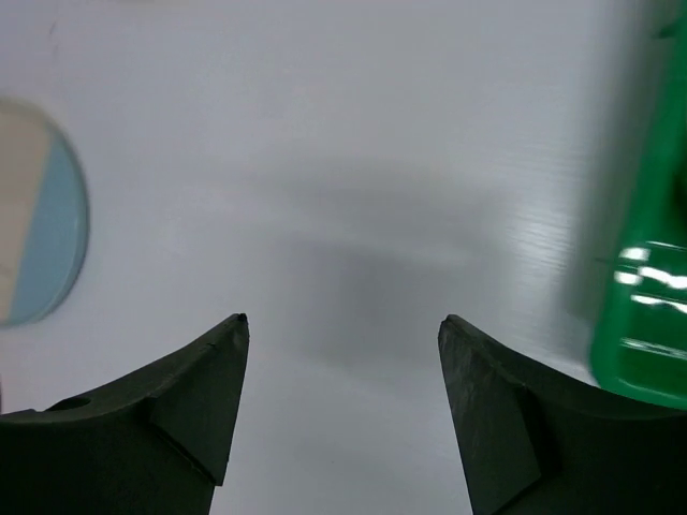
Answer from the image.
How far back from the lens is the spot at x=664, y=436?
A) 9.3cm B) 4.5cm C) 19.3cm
B
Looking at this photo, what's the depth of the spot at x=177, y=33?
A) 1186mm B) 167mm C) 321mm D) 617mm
C
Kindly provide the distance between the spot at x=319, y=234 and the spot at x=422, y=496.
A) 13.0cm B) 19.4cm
B
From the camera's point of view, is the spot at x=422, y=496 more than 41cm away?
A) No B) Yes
A
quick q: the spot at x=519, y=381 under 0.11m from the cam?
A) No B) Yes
B
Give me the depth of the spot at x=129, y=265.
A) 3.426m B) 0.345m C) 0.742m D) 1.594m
B
